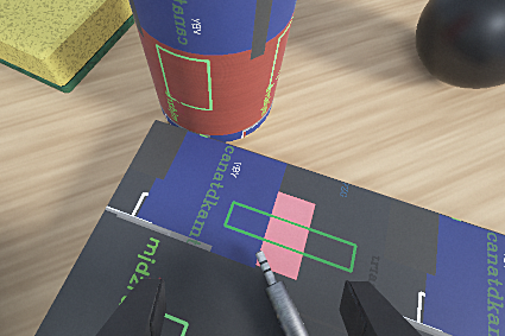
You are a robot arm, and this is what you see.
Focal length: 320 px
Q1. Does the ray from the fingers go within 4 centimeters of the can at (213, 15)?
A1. no

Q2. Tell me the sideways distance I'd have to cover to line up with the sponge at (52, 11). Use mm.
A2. 105 to the left

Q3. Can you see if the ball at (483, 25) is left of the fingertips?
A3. no

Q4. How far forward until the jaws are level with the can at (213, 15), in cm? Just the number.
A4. 2.7

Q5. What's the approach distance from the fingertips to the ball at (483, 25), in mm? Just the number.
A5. 83

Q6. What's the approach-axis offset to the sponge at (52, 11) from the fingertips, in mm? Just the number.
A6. 113

